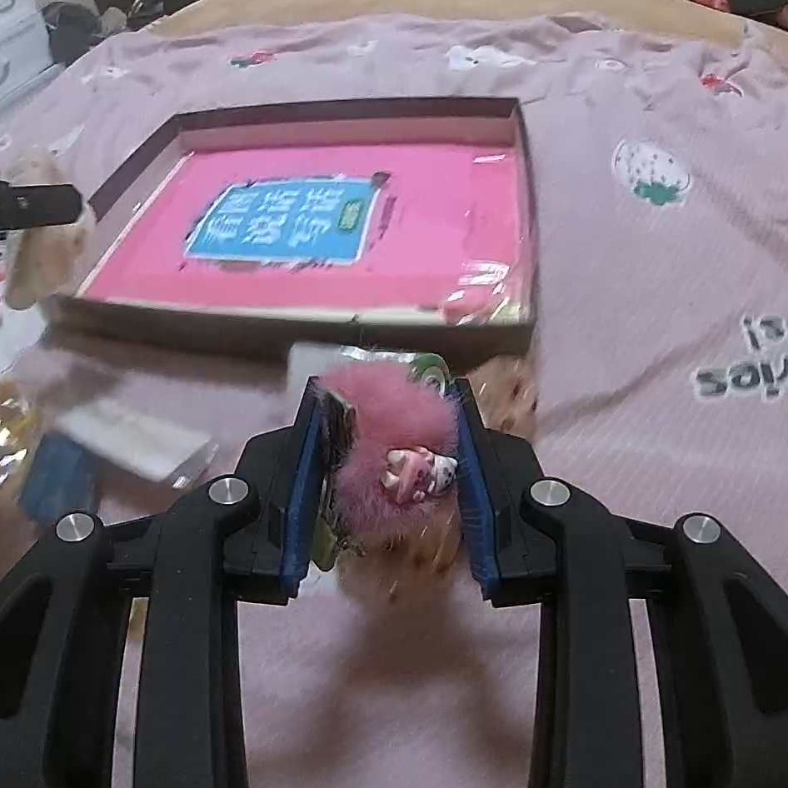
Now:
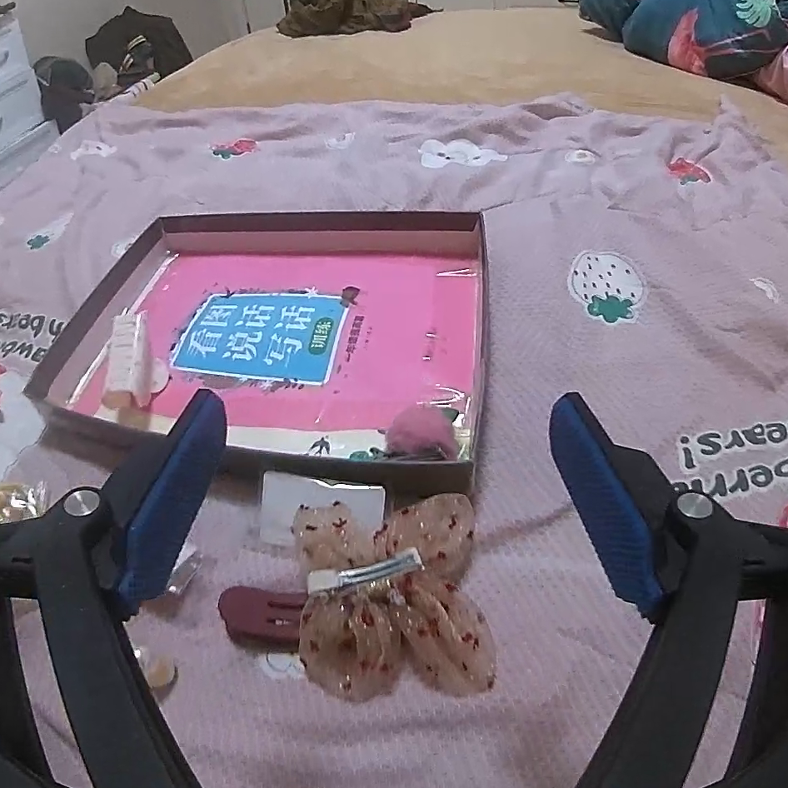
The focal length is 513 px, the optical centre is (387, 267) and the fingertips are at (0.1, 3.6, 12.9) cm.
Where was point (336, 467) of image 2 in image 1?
[376, 333]
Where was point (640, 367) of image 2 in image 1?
[693, 249]
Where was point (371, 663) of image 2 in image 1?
[424, 564]
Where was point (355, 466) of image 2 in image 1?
[398, 330]
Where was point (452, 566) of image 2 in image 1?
[520, 433]
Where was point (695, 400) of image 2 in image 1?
[751, 285]
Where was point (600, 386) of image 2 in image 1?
[654, 264]
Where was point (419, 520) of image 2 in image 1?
[479, 383]
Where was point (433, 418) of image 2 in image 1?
[479, 290]
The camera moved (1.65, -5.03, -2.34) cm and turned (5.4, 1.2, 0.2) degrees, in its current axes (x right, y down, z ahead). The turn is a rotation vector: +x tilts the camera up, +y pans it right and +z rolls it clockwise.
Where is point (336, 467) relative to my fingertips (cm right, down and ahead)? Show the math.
In image 1: (376, 333)
Lens distortion: too large to triangulate
Depth by eye ≈ 24.0 cm
Right of the camera ≈ -2.6 cm
Down from the camera ≈ 9.9 cm
From the fingertips = (right, down, depth) - fingertips = (-2.6, 9.9, 24.0) - (0.1, 3.6, 12.9) = (-2.7, 6.3, 11.1) cm
Between the fingers? no
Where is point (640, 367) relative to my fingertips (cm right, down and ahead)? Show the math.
In image 1: (693, 249)
Lens distortion: too large to triangulate
Depth by eye ≈ 29.4 cm
Right of the camera ≈ 16.1 cm
Down from the camera ≈ 6.4 cm
From the fingertips = (right, down, depth) - fingertips = (16.1, 6.4, 29.4) - (0.1, 3.6, 12.9) = (16.0, 2.8, 16.5) cm
Between the fingers? no
